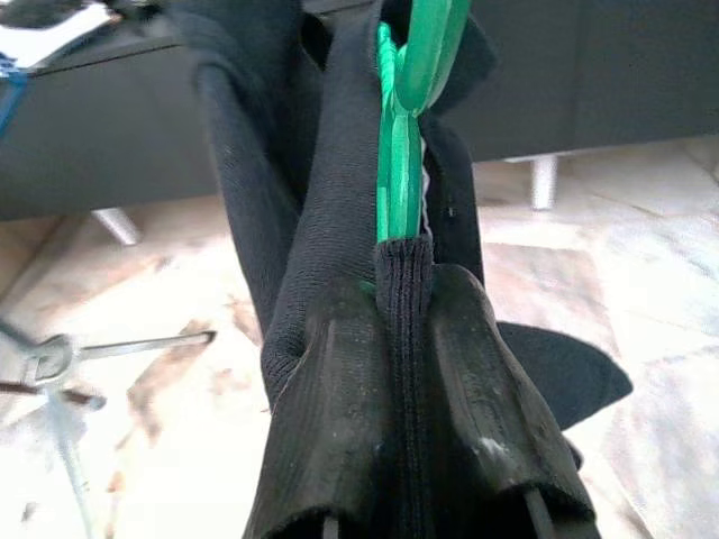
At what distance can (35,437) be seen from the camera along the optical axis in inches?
39.69

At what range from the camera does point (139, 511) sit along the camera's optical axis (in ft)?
2.77

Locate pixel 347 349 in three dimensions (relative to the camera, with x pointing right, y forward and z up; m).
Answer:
(-0.002, 0.064, -0.011)

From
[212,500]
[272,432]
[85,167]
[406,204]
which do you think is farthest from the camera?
[85,167]

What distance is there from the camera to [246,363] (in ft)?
3.27

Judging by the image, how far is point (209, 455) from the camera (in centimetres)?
88.3

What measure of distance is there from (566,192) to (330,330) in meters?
1.16

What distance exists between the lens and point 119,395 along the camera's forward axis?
3.360ft

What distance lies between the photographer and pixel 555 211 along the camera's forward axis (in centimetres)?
107.2

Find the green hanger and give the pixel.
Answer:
(406,124)

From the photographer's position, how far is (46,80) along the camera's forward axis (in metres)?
0.85

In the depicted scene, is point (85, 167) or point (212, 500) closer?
point (212, 500)

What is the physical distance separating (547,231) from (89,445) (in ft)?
3.59

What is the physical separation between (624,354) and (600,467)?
0.707 ft

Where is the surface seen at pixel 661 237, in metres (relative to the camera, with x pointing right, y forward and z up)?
(0.627, 0.962, 0.063)

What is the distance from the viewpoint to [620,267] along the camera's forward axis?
36.88 inches

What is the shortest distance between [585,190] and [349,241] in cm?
113.7

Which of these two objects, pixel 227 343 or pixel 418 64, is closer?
pixel 418 64
